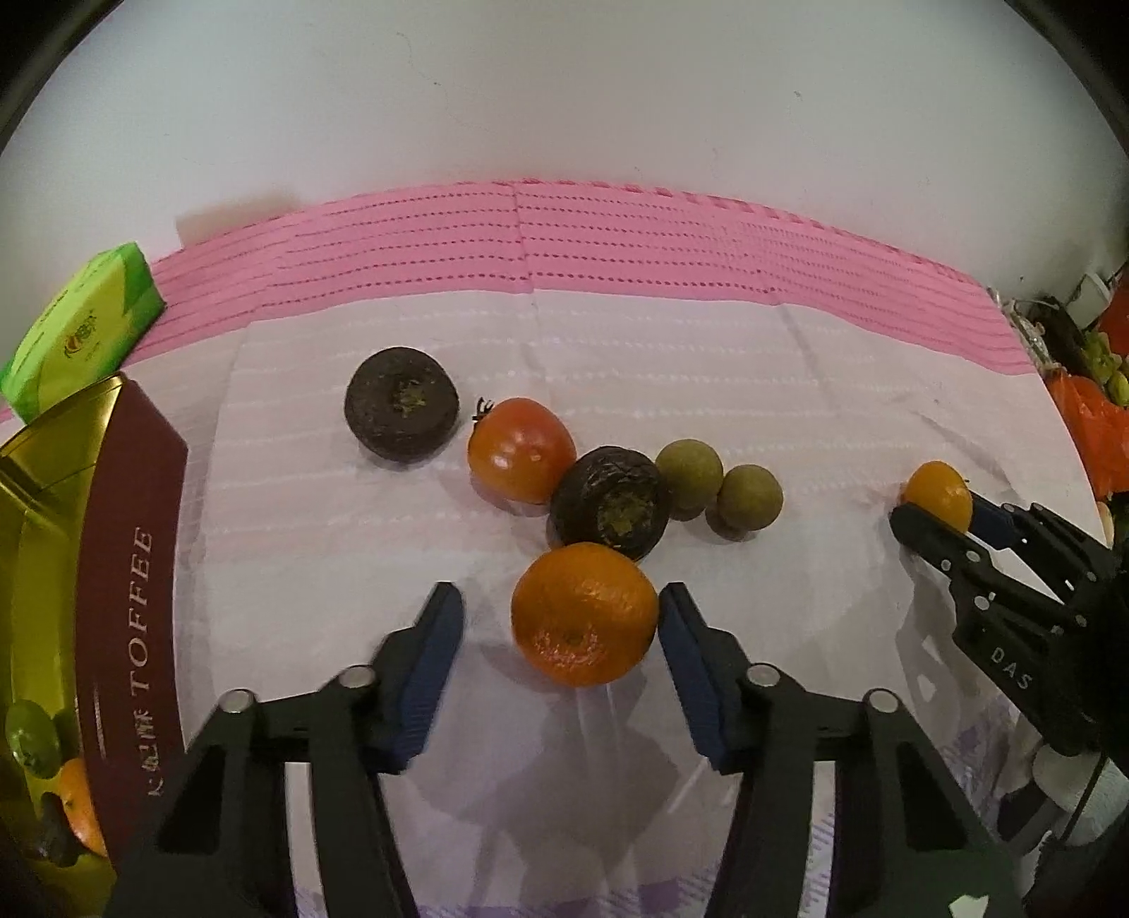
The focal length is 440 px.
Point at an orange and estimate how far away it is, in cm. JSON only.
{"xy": [582, 610], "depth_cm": 9.9}
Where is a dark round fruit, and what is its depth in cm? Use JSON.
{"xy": [401, 403], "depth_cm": 13.5}
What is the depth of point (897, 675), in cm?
12.2
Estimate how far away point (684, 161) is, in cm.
26.7
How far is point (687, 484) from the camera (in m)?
0.134
